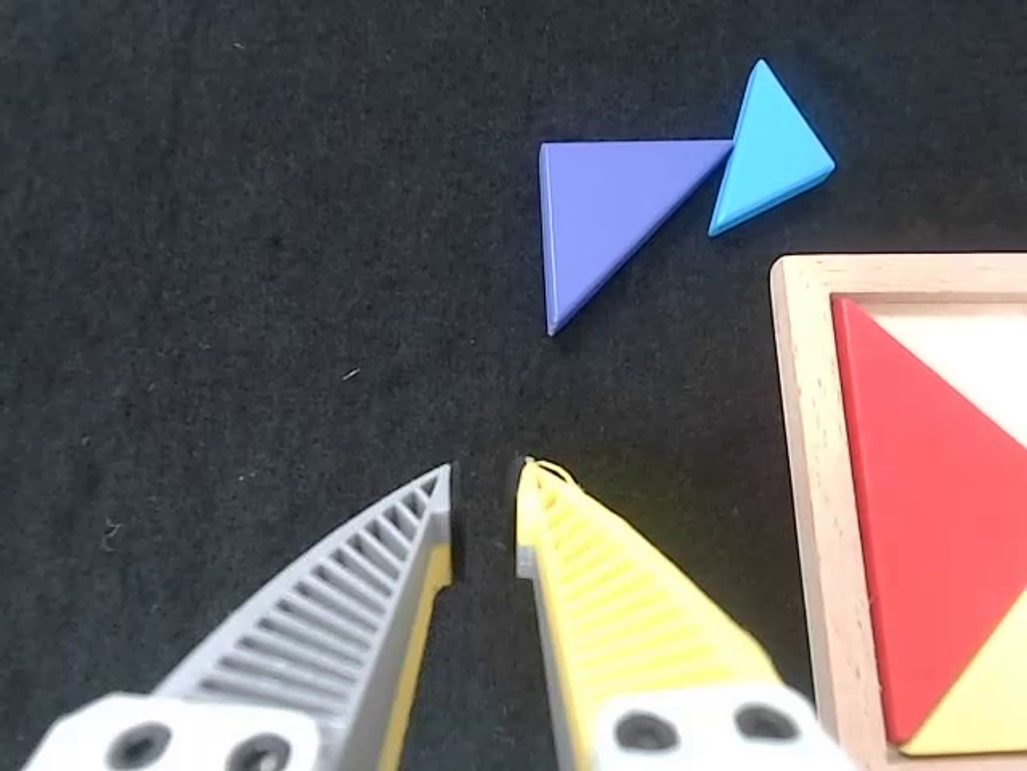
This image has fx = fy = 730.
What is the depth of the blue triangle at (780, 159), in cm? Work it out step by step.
Real size: about 2.4 cm
Edges: (733, 147), (830, 173)
Size in the image = sqrt((830 - 733)^2 + (173 - 147)^2) = 100 px
Distance from the camera = focal length * real size / size in the image = 730 * 2.4 / 100 = 17.5 cm
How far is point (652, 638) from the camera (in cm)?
8.4
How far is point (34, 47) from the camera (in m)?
0.19
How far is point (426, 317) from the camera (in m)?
0.18
